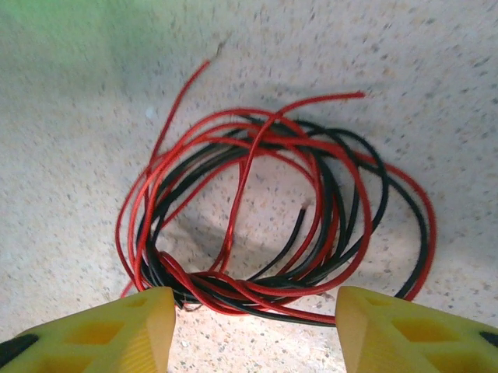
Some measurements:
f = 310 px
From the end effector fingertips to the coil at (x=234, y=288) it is 3 inches.
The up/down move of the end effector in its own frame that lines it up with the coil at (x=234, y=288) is 2 inches down.
